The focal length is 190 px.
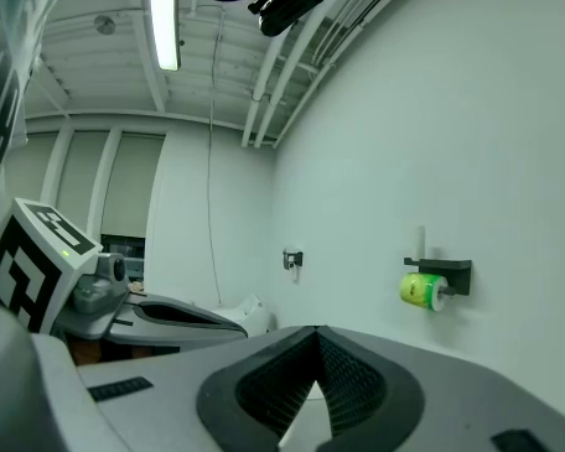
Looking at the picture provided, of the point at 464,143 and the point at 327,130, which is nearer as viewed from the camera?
the point at 464,143

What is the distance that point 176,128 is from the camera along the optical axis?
7.758 ft

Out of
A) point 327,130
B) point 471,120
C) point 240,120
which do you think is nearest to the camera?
point 471,120

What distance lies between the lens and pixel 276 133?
2422 millimetres

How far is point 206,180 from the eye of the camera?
2.40 metres

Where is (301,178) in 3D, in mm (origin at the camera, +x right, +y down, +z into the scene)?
(156, -402, 1563)

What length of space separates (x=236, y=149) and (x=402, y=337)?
8.994 feet

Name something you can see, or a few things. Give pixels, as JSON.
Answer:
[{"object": "lit ceiling tube lamp", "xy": [165, 24]}]

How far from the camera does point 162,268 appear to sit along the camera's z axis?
208.2cm

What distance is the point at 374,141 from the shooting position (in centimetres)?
74.5

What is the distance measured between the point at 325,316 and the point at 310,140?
1.33 metres

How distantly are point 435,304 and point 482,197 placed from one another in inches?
12.19

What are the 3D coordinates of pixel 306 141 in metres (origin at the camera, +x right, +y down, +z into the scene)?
(0.192, -0.732, 1.540)

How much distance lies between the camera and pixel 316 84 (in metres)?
1.38

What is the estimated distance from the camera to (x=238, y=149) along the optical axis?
2.57m

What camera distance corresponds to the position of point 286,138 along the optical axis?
2156 millimetres

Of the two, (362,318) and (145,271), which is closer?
(362,318)

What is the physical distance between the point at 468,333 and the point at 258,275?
7.393 ft
